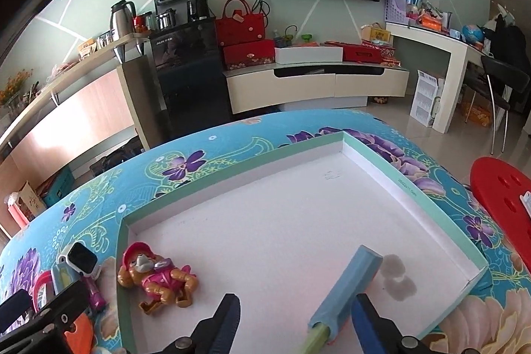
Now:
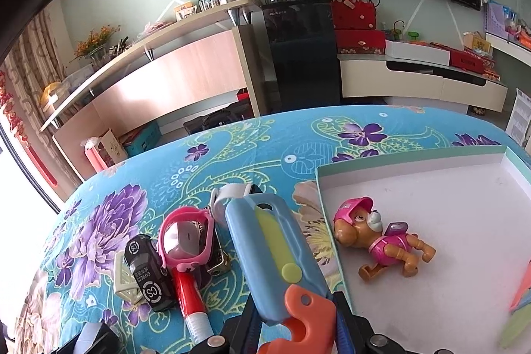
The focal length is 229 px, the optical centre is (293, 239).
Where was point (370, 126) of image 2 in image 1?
[195, 154]
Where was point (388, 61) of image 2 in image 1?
[276, 69]
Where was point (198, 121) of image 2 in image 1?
[100, 163]
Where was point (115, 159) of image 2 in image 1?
[35, 212]
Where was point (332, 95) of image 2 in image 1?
[222, 114]
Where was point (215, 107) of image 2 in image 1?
[116, 145]
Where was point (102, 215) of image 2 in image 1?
[16, 279]
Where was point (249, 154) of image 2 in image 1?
[98, 209]
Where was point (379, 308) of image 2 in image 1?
[161, 337]
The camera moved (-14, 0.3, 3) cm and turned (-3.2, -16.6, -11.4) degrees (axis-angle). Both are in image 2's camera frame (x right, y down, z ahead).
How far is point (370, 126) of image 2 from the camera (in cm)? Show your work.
Same point in image 1: (195, 154)
Lens distortion: too large to triangulate
Estimated depth ~ 29.1 cm
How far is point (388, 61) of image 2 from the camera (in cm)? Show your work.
Same point in image 1: (276, 69)
Lens distortion: too large to triangulate
Estimated depth ~ 88.9 cm
